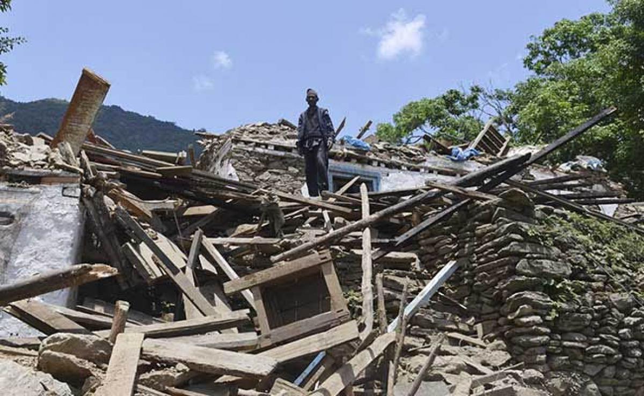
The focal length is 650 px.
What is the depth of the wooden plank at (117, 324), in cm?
558.6
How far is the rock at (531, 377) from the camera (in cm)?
772.7
